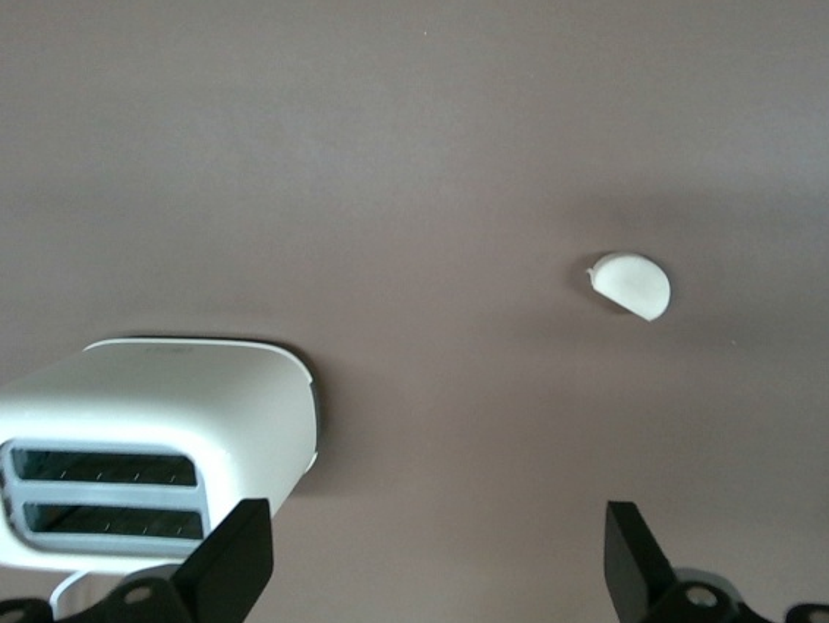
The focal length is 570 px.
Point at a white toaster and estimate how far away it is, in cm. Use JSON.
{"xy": [163, 431], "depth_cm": 36.7}
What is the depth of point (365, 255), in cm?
49.2
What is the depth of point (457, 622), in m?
0.58
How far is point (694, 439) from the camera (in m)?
0.52
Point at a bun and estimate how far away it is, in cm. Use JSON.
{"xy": [633, 286], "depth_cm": 44.9}
